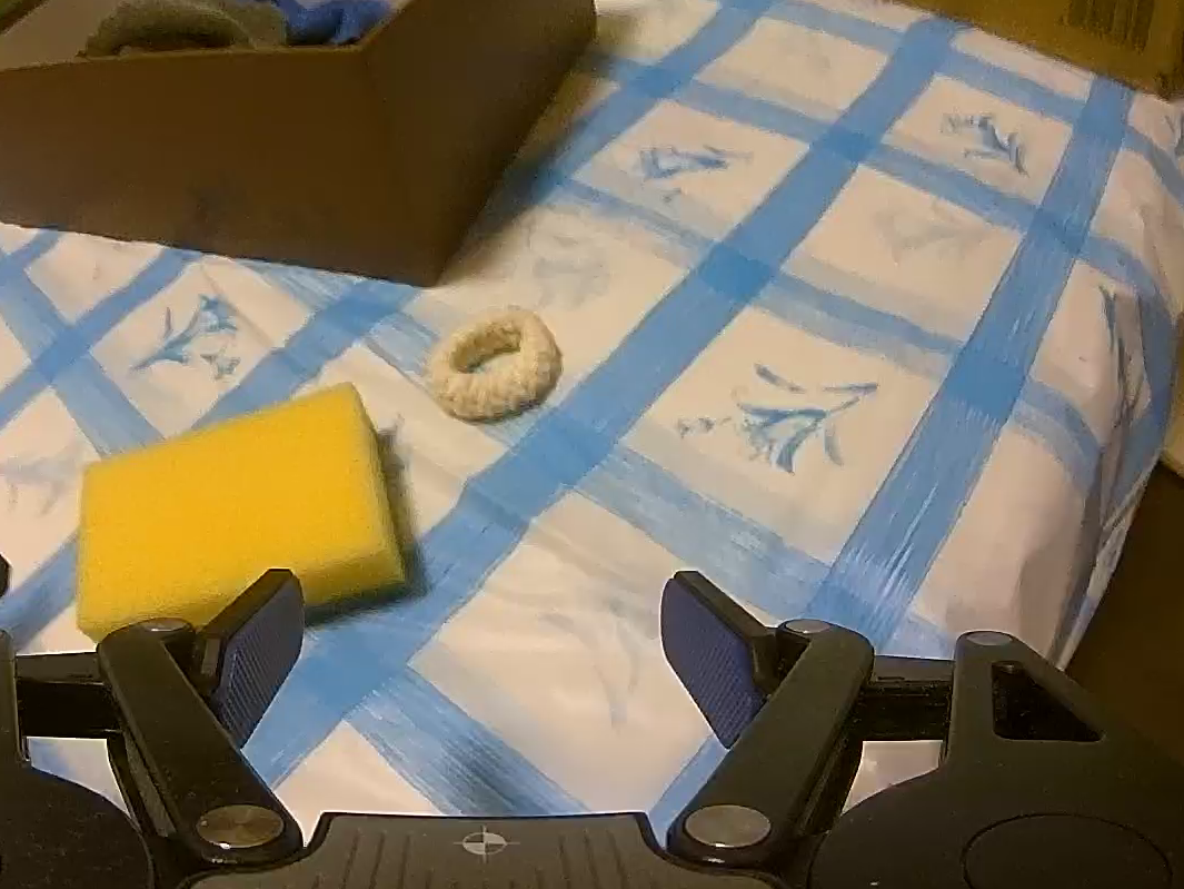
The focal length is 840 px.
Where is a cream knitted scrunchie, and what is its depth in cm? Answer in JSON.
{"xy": [469, 393], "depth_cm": 30.0}
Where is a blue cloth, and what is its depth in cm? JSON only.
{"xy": [339, 21], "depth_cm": 49.6}
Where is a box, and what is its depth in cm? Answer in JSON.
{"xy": [364, 157], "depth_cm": 31.1}
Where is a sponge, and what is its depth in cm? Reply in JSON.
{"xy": [185, 519], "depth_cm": 26.0}
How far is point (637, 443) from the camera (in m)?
0.29
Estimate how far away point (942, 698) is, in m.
0.08
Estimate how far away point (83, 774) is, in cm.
21.4
